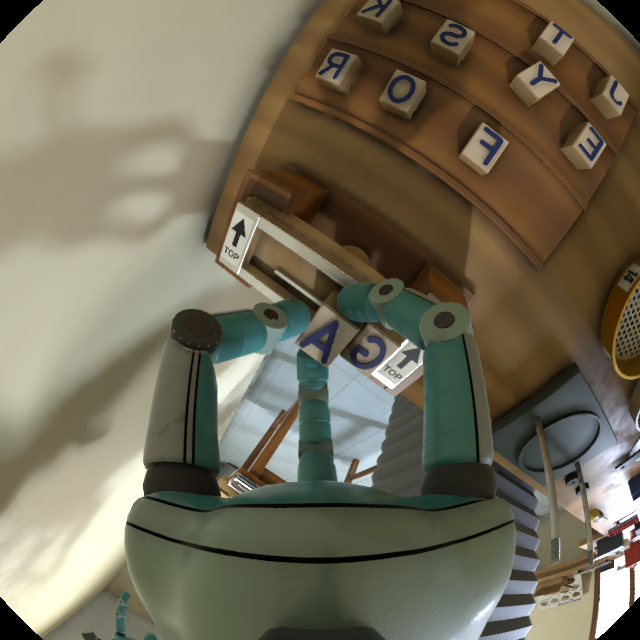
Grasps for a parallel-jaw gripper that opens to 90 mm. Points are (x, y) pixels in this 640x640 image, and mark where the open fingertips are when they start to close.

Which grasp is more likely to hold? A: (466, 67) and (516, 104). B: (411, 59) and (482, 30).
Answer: B

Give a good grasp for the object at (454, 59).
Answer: [[426, 34], [479, 62]]

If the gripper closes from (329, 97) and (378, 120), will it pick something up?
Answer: No

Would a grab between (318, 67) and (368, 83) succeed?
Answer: Yes

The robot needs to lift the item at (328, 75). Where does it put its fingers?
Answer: [[309, 79], [377, 61]]

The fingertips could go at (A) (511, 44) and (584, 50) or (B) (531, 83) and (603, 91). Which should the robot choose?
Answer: A

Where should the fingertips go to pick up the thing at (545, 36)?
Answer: [[526, 28], [572, 65]]

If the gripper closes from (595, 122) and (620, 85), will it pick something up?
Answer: Yes

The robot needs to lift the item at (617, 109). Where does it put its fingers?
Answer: [[586, 78], [623, 118]]

